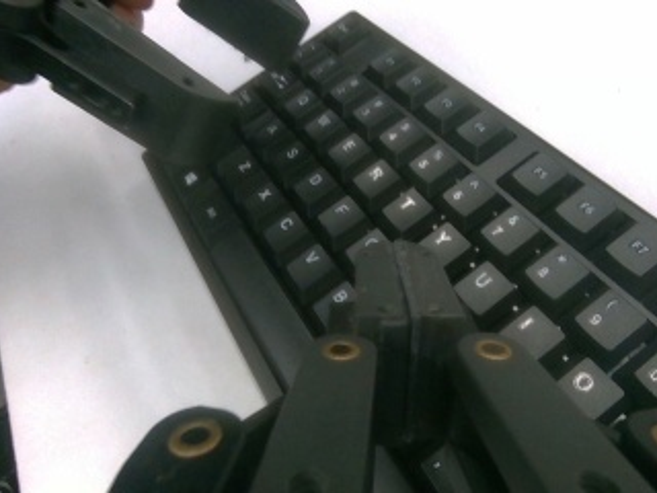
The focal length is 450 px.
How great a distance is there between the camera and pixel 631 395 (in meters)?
0.11

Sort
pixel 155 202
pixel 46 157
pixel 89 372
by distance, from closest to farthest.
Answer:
pixel 89 372 → pixel 155 202 → pixel 46 157

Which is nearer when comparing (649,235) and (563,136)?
(649,235)

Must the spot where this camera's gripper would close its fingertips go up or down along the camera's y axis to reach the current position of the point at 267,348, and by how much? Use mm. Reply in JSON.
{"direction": "down", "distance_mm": 27}

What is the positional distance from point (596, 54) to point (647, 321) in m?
0.14

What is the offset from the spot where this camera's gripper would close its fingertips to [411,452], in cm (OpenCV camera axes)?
(0.7, 4.7, 0.3)

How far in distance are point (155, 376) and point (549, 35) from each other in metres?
0.23

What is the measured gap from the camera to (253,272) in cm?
16.2

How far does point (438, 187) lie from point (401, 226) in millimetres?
21

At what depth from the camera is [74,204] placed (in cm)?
23.3

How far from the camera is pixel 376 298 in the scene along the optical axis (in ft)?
0.26

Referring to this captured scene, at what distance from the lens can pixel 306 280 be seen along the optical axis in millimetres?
152

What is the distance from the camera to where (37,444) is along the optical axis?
172 mm

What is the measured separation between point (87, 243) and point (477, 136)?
18.2 centimetres

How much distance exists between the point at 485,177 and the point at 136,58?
0.11m

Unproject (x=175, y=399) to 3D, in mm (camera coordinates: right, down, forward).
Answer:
(-55, 56, 165)

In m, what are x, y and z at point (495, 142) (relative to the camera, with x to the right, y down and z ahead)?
(0.060, -0.037, 0.157)

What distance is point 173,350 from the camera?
0.576 ft

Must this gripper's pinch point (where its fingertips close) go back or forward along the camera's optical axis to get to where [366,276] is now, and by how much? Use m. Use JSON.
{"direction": "back", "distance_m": 0.026}

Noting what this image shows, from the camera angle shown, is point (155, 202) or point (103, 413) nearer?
point (103, 413)

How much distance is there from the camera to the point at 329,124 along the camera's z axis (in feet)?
0.60

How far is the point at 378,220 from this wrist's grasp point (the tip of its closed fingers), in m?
0.05

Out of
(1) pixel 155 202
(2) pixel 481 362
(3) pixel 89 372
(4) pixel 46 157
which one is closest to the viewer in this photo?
(2) pixel 481 362

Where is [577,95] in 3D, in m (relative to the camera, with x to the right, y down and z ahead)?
(0.107, -0.065, 0.184)

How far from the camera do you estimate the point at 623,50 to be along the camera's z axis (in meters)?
0.19

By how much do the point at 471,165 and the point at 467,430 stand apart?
112mm

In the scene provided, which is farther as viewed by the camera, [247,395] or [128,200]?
[128,200]
